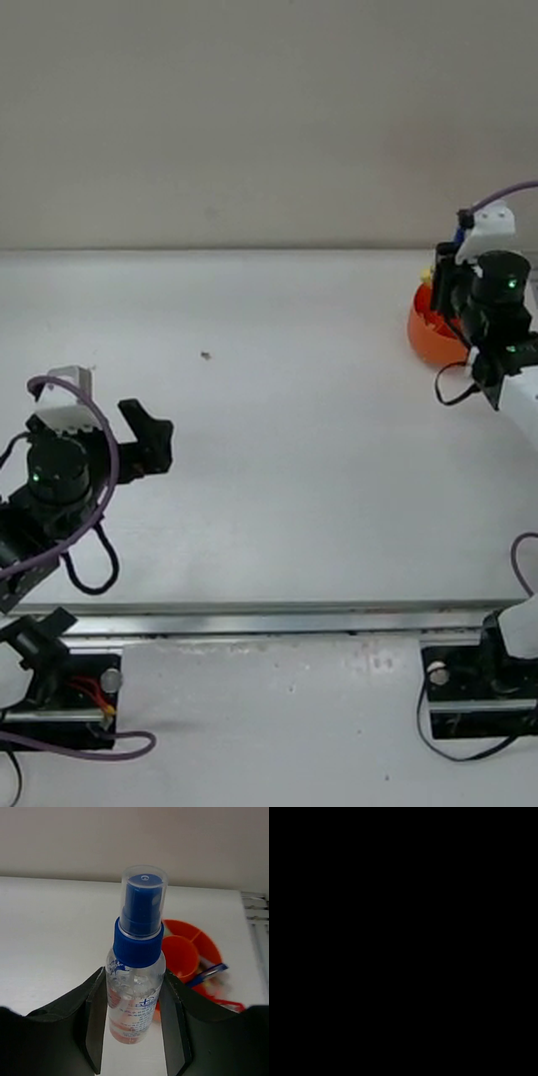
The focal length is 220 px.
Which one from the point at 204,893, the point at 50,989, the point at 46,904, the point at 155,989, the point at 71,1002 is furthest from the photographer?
the point at 204,893

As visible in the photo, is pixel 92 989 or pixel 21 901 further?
pixel 21 901

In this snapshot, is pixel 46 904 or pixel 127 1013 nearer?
pixel 127 1013

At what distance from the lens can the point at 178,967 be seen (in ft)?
1.047

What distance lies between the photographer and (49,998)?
0.377 meters

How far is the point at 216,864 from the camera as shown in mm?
457

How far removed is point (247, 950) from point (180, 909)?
158mm

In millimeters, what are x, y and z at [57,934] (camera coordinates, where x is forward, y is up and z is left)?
(437, 15, 153)

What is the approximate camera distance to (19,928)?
43.8cm

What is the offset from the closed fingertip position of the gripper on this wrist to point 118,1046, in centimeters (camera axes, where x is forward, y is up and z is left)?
(19.9, -14.6, 2.5)

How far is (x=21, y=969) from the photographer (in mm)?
399

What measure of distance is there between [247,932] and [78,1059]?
0.469 metres

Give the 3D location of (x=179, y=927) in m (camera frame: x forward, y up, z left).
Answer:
(0.356, 0.022, -0.071)

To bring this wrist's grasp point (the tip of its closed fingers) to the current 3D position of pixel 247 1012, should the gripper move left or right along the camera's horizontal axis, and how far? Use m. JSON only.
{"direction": "right", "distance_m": 0.020}

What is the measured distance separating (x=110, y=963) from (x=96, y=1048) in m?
0.043

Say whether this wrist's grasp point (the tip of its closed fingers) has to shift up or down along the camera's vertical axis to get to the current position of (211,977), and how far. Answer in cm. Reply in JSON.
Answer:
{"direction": "down", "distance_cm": 2.7}

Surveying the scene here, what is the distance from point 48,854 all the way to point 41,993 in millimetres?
277

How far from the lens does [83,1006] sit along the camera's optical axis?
8.2 centimetres

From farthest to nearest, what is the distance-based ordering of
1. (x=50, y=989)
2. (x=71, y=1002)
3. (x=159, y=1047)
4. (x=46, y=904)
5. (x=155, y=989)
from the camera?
(x=46, y=904)
(x=50, y=989)
(x=159, y=1047)
(x=155, y=989)
(x=71, y=1002)

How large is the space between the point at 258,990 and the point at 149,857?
0.330m

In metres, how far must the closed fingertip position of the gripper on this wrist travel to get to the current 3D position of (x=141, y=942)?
0.052

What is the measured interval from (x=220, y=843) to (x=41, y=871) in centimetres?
37.8

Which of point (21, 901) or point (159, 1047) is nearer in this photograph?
point (159, 1047)

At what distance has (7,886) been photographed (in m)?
0.486

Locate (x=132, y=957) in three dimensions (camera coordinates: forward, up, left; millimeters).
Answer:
(108, -8, 1)

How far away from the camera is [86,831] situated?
398mm

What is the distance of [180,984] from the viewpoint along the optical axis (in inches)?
4.26
